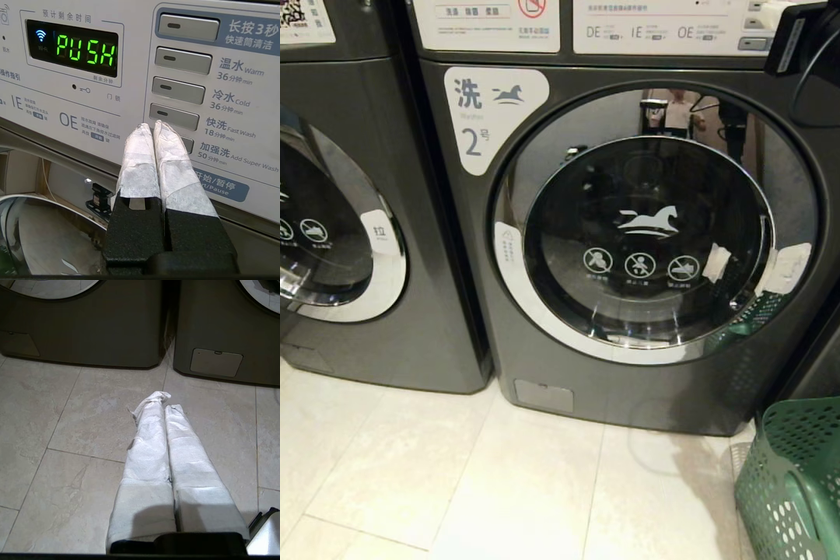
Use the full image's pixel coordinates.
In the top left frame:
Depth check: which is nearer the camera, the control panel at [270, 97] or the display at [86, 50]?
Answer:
control panel
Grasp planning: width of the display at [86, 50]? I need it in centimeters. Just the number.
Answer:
2.7
